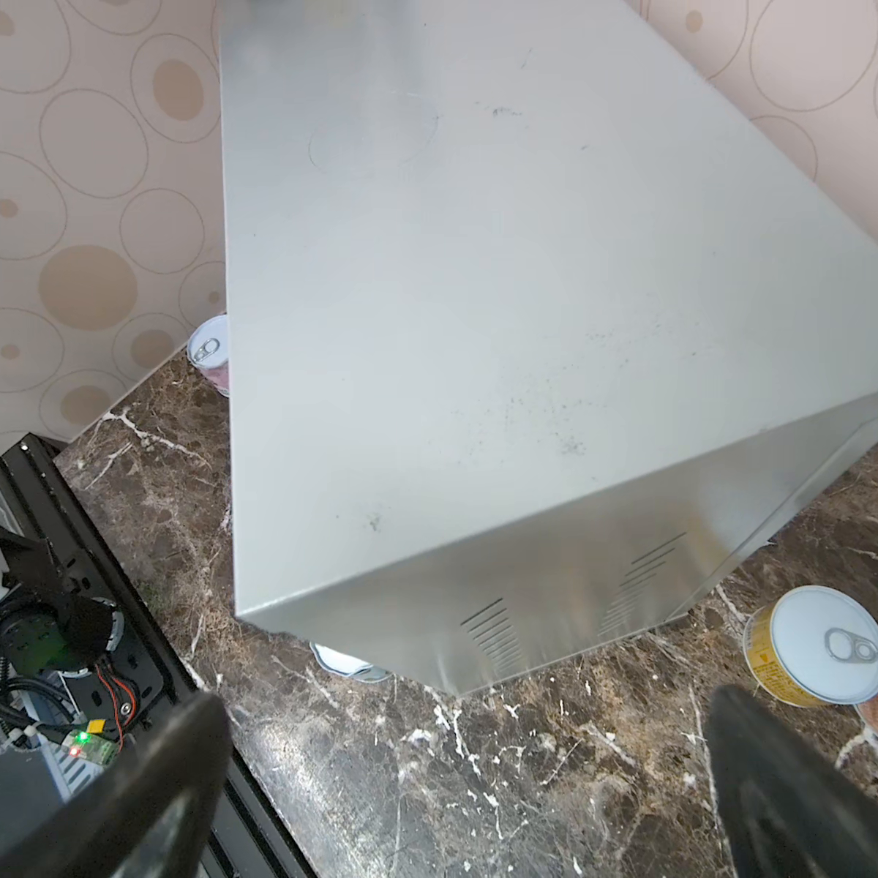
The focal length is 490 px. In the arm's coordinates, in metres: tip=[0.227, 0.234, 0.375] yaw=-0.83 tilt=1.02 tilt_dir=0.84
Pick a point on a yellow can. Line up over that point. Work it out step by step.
Yellow can: at (817, 646)
Where the gripper would land: (532, 743)
Error right in the image ≈ 0.212 m
Error up in the image ≈ 0.054 m
Image right, in the arm's axes = (cos(yaw), sin(yaw)) = (cos(-0.83), sin(-0.83)) = (0.675, -0.738)
Image up, in the arm's axes = (-sin(yaw), cos(yaw)) = (0.738, 0.675)
Move = error right × image right + error up × image up = 0.212 × (0.675, -0.738) + 0.054 × (0.738, 0.675) = (0.183, -0.120) m
Target = tip + move = (0.227, 0.234) + (0.183, -0.120) = (0.410, 0.114) m
Length of the move = √(0.183² + (-0.120)²) = 0.219 m
Lined up before the move (within 0.02 m)? 0.219 ≥ 0.02, so no
